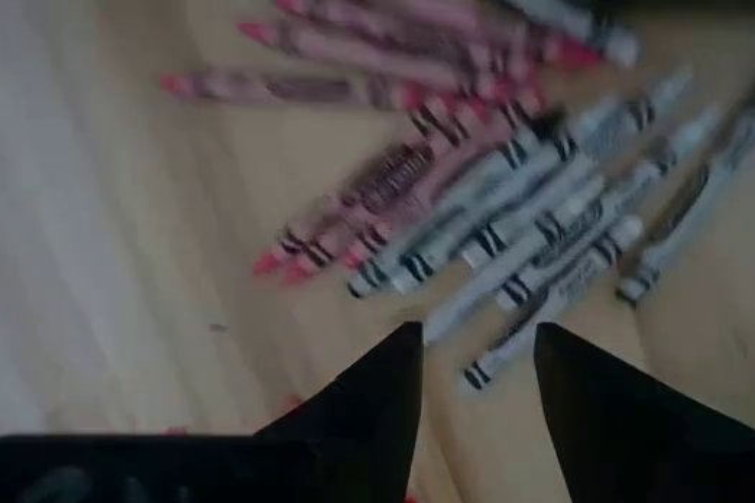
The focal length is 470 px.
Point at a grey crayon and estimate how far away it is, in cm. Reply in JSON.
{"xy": [561, 239], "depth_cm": 15.5}
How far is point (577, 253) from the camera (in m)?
0.156
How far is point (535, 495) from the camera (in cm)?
17.1
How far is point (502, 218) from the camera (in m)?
0.156
